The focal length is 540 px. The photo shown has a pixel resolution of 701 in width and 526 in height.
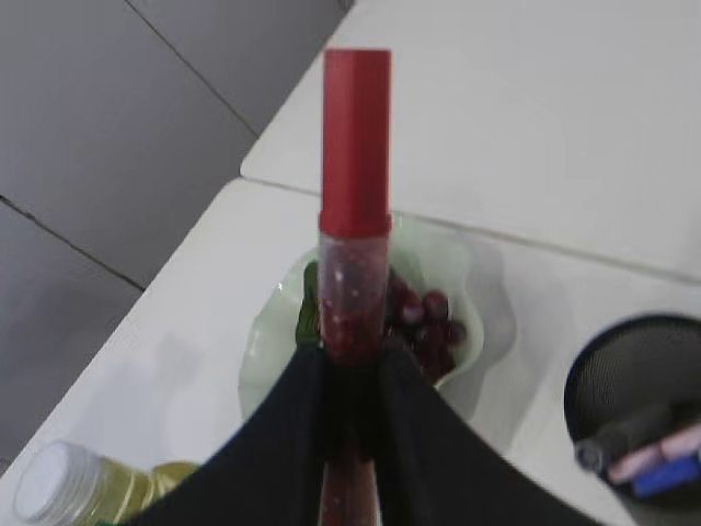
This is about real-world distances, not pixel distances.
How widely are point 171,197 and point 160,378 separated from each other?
57.7 centimetres

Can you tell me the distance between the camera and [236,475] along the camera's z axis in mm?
70

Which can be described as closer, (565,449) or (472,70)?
(565,449)

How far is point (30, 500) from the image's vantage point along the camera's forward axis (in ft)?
0.882

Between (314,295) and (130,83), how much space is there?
779 millimetres

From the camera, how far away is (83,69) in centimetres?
96.6

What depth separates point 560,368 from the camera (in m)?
0.368

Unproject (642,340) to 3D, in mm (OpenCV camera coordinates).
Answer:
(138, 47, 259)

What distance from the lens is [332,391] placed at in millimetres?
106

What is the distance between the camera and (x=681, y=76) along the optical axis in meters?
0.443

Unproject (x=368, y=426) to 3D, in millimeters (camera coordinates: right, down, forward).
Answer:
(3, 37, 108)

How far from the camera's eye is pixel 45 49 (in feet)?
3.019

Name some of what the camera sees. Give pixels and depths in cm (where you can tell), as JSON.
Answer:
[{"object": "black mesh pen holder", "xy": [642, 384]}, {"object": "pale green plate", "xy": [273, 340], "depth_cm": 48.7}, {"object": "red glitter glue tube", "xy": [356, 220], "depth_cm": 9.2}]

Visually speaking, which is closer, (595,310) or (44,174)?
(595,310)

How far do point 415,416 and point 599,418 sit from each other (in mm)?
212

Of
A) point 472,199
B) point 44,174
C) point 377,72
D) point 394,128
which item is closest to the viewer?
point 377,72

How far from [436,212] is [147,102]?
29.78 inches

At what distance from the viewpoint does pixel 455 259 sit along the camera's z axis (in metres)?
0.417
